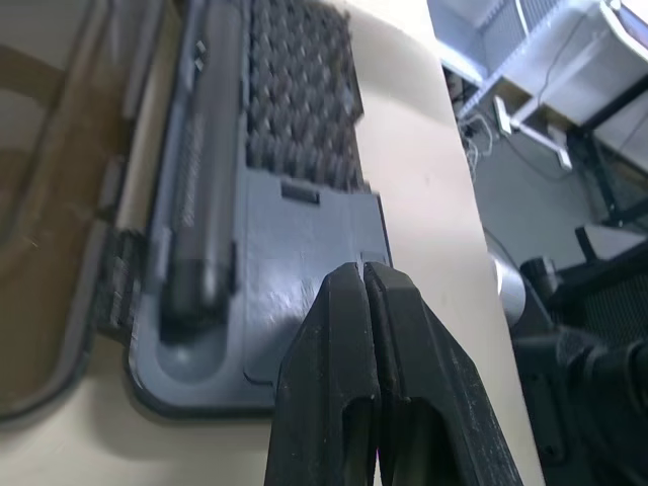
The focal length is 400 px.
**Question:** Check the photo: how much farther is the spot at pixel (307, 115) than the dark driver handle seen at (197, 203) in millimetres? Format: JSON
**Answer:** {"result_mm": 48}

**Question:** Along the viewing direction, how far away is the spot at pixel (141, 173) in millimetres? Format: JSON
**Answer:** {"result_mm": 119}

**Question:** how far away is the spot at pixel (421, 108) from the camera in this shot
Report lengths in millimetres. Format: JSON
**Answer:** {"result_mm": 237}

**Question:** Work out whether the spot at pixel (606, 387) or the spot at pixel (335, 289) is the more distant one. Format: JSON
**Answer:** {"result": "spot at pixel (606, 387)"}

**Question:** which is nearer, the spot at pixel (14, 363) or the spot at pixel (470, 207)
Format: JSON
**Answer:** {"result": "spot at pixel (14, 363)"}

